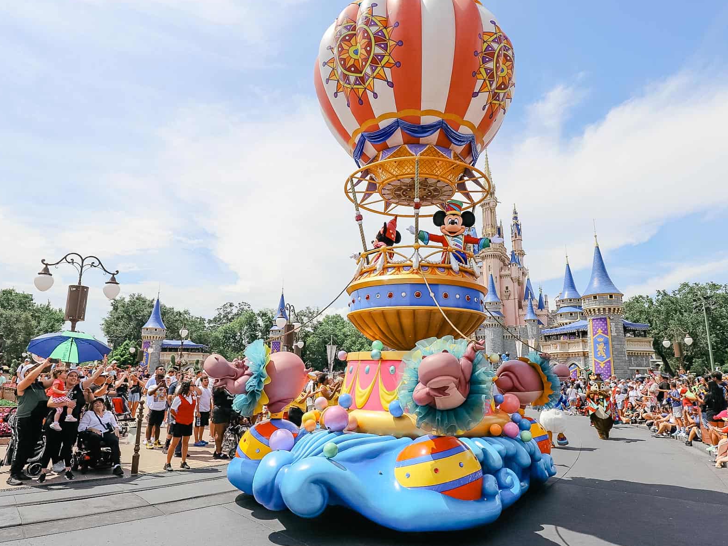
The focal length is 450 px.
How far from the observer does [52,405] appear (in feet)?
22.7

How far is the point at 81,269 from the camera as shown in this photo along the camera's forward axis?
10652 mm

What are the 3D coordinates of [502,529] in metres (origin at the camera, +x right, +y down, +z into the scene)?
(1.54, 2.85, 5.00)

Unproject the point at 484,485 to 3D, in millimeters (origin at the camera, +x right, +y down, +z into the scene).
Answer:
(1254, 2201, 4659)

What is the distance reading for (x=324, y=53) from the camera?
7014 millimetres

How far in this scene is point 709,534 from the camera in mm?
4864

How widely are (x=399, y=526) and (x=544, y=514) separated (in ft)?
7.68

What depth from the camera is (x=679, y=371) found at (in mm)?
33312

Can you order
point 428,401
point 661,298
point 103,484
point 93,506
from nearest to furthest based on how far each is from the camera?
point 428,401
point 93,506
point 103,484
point 661,298

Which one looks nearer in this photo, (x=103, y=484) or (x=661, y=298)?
(x=103, y=484)

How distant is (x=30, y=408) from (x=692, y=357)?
5332 centimetres

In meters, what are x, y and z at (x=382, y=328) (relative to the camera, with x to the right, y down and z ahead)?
(0.26, 0.77, 6.29)

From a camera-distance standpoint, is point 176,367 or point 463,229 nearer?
point 463,229

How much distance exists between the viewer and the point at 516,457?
19.1 feet

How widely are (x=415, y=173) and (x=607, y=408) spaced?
1778cm

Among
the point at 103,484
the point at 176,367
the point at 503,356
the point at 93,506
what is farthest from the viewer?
the point at 176,367

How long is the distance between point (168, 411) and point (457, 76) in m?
9.35

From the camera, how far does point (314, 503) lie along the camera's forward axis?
4.48 meters

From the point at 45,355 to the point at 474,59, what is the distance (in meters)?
8.46

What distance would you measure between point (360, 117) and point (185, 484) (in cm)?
609

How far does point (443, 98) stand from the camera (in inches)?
253

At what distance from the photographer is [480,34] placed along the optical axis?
6.46m

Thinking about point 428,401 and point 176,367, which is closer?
point 428,401
